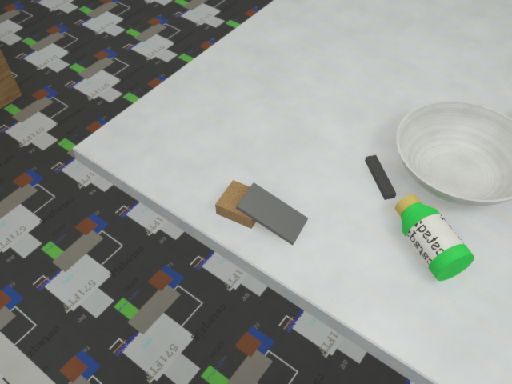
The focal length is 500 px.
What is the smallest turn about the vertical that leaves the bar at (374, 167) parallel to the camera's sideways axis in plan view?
77 degrees.

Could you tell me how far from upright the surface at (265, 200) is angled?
70 degrees.

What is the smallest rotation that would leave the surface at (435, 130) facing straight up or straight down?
44 degrees.

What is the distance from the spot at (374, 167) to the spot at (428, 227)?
13.6 cm.

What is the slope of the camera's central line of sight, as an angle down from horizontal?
51 degrees.

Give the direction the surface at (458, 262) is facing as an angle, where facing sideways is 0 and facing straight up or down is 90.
1 degree.

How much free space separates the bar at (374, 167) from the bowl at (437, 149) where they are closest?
2.7 cm.

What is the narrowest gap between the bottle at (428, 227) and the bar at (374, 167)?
2.6 cm.

